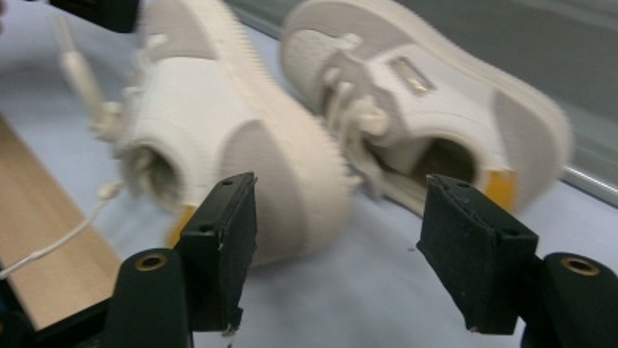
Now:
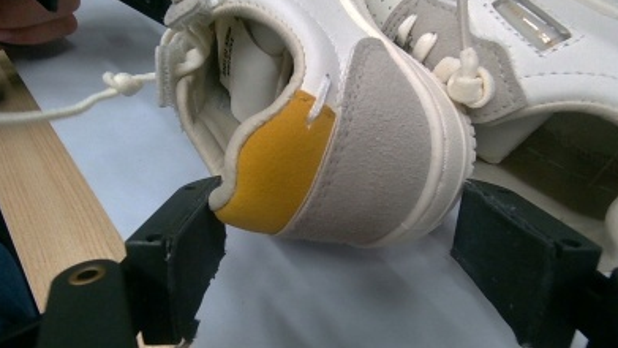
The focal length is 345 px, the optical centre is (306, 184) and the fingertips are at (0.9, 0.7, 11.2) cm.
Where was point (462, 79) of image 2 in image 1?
[367, 116]
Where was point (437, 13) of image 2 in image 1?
[351, 68]
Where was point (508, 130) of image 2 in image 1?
[408, 151]
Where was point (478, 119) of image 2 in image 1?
[382, 143]
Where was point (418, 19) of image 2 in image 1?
[340, 71]
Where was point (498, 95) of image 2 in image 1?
[392, 127]
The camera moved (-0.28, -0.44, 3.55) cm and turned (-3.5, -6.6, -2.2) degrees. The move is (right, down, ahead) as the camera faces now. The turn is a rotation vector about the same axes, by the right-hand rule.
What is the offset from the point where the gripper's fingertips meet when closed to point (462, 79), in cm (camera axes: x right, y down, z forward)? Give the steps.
Same point in image 1: (367, 116)
Lens distortion: small
Corrected for the turn = (367, 116) rotated by (3.5, 6.6, 2.2) degrees = (413, 95)
Shift in x = 413 - 462 = -49 px
Pixels from centre = 413 - 306 = 107 px
Depth = (focal length × move right - pixels from centre × move ahead) / shift = (345 × (-0.28) - 107 × 3.55) / (-49) = (-96.6 - 379.85) / (-49) = -476.45 / (-49) = 9.7 cm
Right of the camera = (x - centre x) × depth / focal length = (462 - 306) × 9.7 / 345 = 4.4 cm
Down from the camera = (y - centre y) × depth / focal length = (79 - 184) × 9.7 / 345 = -3.0 cm
From the fingertips = (right, down, depth) - fingertips = (4.4, -3.0, 9.7) - (0.9, 0.7, 11.2) = (3.5, -3.7, -1.5) cm
Is that point where the fingertips would close? no
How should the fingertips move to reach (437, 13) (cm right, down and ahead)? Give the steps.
Same point in image 1: (351, 68)
Lens distortion: small
Corrected for the turn = (351, 68) rotated by (3.5, 6.6, 2.2) degrees = (399, 44)
Shift in x = 399 - 437 = -38 px
Pixels from centre = 399 - 306 = 93 px
Depth = (focal length × move right - pixels from centre × move ahead) / shift = (345 × (-0.28) - 93 × 3.55) / (-38) = (-96.6 - 330.15) / (-38) = -426.75 / (-38) = 11.2 cm
Right of the camera = (x - centre x) × depth / focal length = (437 - 306) × 11.2 / 345 = 4.3 cm
Down from the camera = (y - centre y) × depth / focal length = (13 - 184) × 11.2 / 345 = -5.6 cm
From the fingertips = (right, down, depth) - fingertips = (4.3, -5.6, 11.2) - (0.9, 0.7, 11.2) = (3.4, -6.3, 0.0) cm
Is that point where the fingertips would close? no
